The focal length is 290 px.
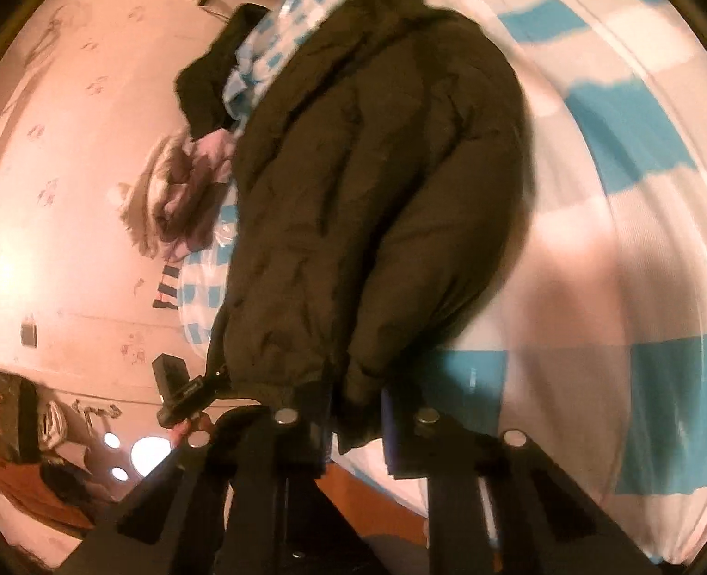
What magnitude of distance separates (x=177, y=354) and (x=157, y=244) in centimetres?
42.2

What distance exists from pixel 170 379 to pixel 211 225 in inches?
17.07

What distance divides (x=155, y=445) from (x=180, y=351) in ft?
1.335

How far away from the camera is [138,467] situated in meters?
0.714

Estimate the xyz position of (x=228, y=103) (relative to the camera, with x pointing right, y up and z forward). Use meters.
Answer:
(-0.397, 0.588, 0.713)

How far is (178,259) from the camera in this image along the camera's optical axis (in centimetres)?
71.9

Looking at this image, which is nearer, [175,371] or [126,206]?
[175,371]

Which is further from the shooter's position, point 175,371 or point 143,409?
point 143,409

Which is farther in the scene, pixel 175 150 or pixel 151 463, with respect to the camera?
pixel 151 463

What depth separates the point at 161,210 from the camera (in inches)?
23.13

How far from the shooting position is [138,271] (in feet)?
2.589

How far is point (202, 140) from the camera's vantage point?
667mm

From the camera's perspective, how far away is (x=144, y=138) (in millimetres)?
776

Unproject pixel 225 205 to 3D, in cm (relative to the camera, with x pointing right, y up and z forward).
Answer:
(-33.5, 21.6, 68.1)

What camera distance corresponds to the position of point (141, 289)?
0.792m

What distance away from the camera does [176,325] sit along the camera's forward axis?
2.815 feet

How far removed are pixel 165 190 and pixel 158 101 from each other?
65.9 centimetres
